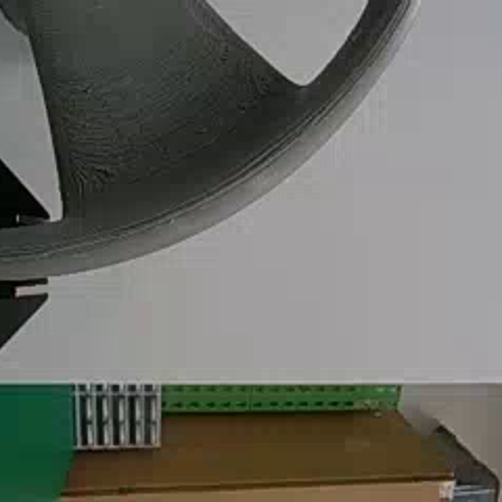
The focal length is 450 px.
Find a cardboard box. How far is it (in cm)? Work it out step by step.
Location: (318, 457)
Opposite edges: (76, 457), (442, 457)
Size in pixels = 442 - 76 = 366 px
Actual size ≈ 100.9 cm
Distance from the camera = focal length × actual size / size in pixels = 450 × 100.9 / 366 = 124.1 cm
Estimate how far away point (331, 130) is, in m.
0.123
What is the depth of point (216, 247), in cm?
36.8
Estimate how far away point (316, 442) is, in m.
1.296
